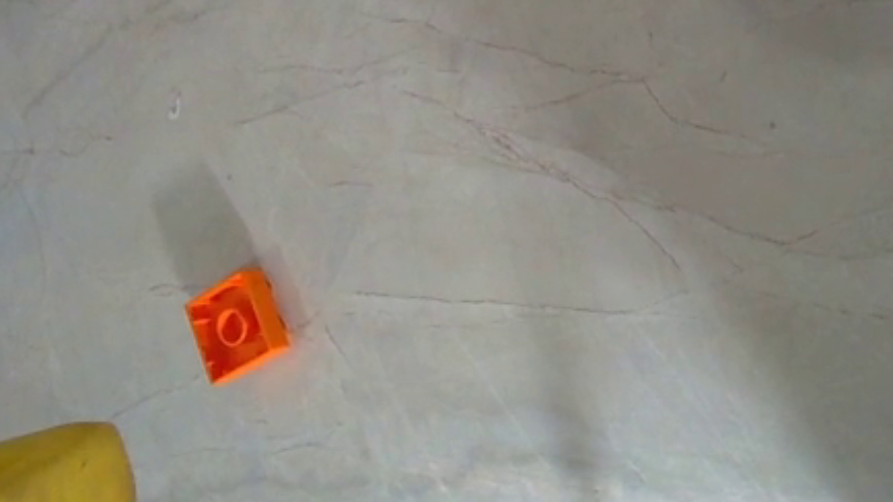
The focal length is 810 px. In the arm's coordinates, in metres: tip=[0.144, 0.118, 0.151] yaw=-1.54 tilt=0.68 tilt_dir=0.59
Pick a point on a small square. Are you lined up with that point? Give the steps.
Small square: pixel (235, 321)
Going straight down, the gripper lands at: (737, 331)
Offset right in the picture ≈ -0.176 m
Offset up in the picture ≈ -0.002 m
Picture right, in the arm's axes = (cos(yaw), sin(yaw)) = (cos(-1.54), sin(-1.54)) = (0.031, -1.000)
Picture up, in the arm's axes = (-sin(yaw), cos(yaw)) = (1.000, 0.031)
Move = offset right × picture right + offset up × picture up = -0.176 × (0.031, -1.000) + (-0.002) × (1.000, 0.031) = (-0.007, 0.176) m
Goal = tip + move = (0.144, 0.118) + (-0.007, 0.176) = (0.137, 0.294) m
Length of the move = √((-0.007)² + 0.176²) = 0.176 m
Lined up (within 0.02 m)? 0.176 ≥ 0.02, so no
